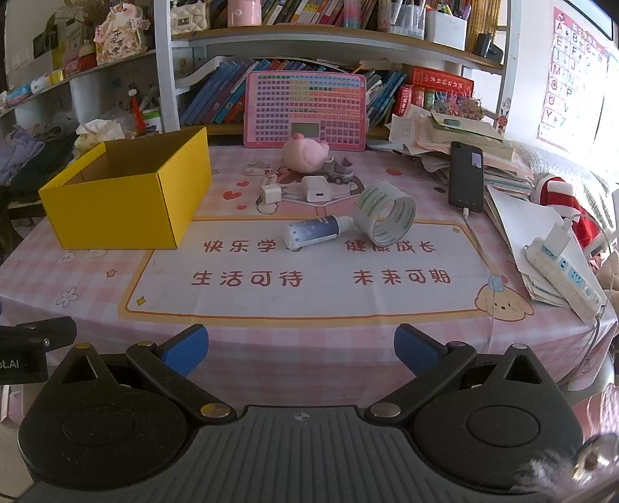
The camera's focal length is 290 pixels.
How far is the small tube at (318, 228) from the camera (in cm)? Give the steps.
Real span ≈ 3.1 cm
Opposite edges: (316, 219), (322, 241)
Span in the image = √((322 − 316)² + (241 − 219)²) = 23 px
Distance = focal length × real span / span in the image = 290 × 3.1 / 23 = 39.1 cm
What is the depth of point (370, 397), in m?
0.301
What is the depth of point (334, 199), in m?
0.497
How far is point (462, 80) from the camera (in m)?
0.653
